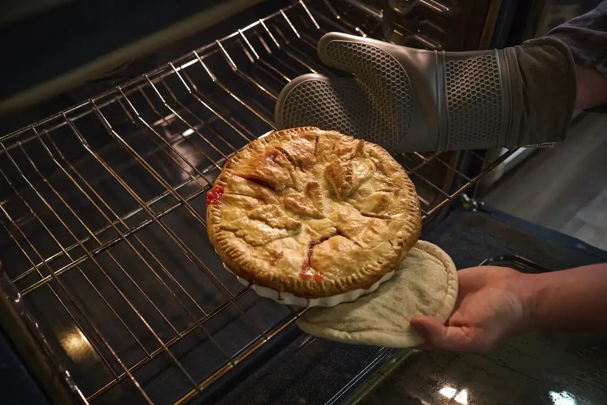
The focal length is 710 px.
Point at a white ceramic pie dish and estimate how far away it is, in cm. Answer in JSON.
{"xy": [311, 302], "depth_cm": 80.6}
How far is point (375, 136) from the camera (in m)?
0.991
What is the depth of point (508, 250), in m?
1.156
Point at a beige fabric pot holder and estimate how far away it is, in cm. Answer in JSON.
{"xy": [393, 303], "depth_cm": 82.4}
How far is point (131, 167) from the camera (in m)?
1.193
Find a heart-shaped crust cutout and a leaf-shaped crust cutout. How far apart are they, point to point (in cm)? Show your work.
Heart-shaped crust cutout: at (308, 201), depth ≈ 86.4 cm
Leaf-shaped crust cutout: at (263, 225), depth ≈ 83.7 cm
Offset across the image ≈ 6.0 cm
Depth offset = 86.4 - 83.7 = 2.7 cm
Total distance = √(offset across the image² + depth offset²) = √(6.0² + 2.7²) = 6.6 cm
